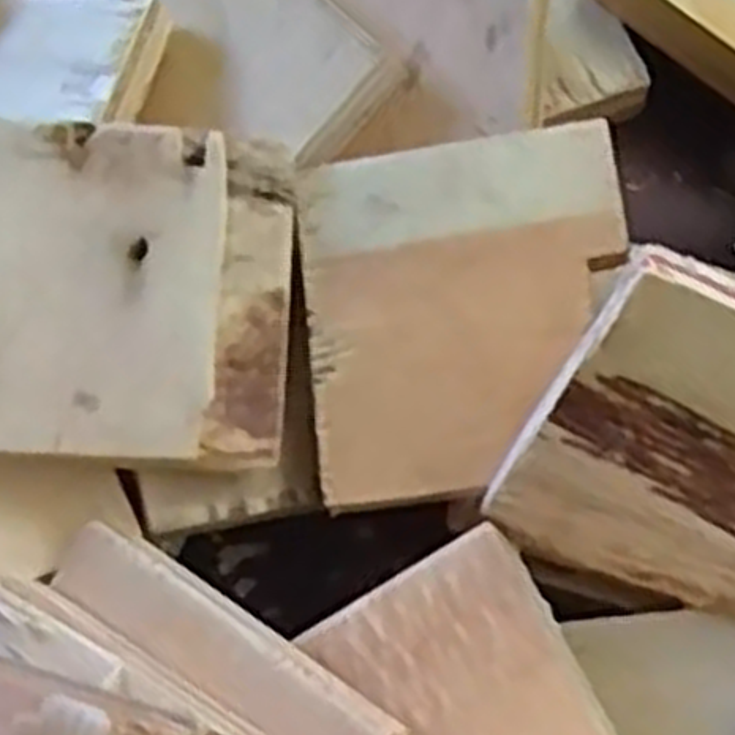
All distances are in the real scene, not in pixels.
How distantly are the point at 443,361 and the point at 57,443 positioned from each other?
97mm

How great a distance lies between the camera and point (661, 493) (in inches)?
11.24

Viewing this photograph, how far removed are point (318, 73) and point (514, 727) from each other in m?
0.184

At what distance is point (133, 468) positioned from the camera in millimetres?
326

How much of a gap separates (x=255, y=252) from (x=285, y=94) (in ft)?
0.198

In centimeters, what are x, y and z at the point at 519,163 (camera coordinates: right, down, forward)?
(4.0, -5.3, 32.6)

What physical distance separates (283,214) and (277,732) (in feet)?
0.429

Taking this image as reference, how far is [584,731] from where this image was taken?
0.279m

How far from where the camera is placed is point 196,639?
288mm

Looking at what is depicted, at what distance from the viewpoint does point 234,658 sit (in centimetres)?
28.3

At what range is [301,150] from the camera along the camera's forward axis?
0.354 metres

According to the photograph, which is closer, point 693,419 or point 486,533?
point 693,419

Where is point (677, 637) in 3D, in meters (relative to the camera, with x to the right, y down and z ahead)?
(0.075, 0.065, 0.310)

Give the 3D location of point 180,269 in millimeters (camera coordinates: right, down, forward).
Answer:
(-47, -25, 319)

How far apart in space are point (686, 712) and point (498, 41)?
18.3 cm

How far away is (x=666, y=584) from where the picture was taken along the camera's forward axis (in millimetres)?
308

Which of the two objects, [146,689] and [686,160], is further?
[686,160]

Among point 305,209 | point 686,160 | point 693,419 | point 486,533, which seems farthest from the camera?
point 686,160

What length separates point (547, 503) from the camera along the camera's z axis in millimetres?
300

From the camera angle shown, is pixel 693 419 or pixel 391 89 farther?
pixel 391 89

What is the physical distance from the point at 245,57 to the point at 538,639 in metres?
0.189

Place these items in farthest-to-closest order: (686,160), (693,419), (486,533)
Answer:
1. (686,160)
2. (486,533)
3. (693,419)

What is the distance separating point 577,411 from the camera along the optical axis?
0.914 feet
